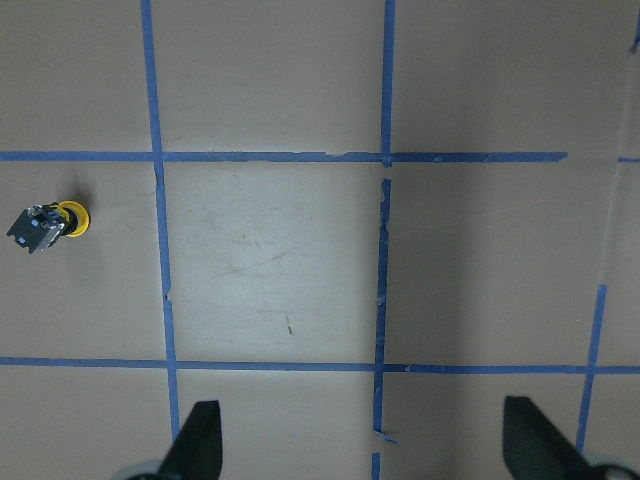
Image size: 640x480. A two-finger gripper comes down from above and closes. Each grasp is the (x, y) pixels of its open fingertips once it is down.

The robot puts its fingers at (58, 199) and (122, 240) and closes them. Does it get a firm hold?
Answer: No

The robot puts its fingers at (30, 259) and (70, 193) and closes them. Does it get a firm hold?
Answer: Yes

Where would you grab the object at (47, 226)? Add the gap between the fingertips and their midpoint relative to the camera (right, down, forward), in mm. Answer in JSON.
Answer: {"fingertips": [[37, 193], [63, 253]], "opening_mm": 64, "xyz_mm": [-269, -18, 458]}

